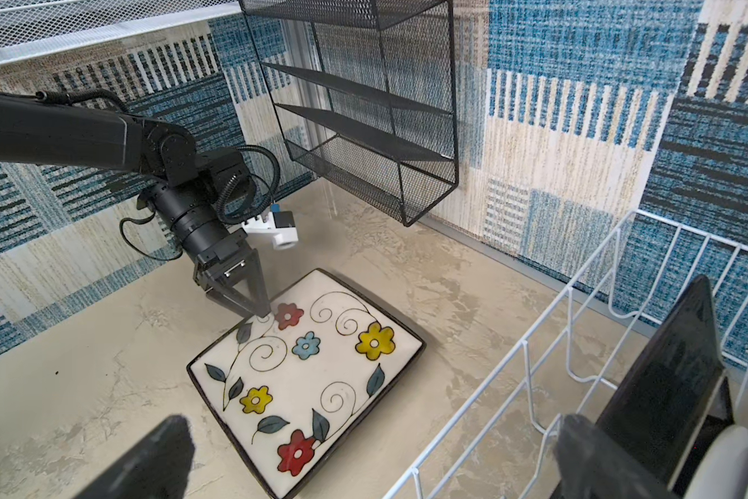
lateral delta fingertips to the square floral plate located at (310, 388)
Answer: Lining my fingers up with the square floral plate takes a sideways move of 7.6 cm left.
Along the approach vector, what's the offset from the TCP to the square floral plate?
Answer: Along the gripper's pointing direction, the square floral plate lies ahead of the fingertips by 24.2 cm.
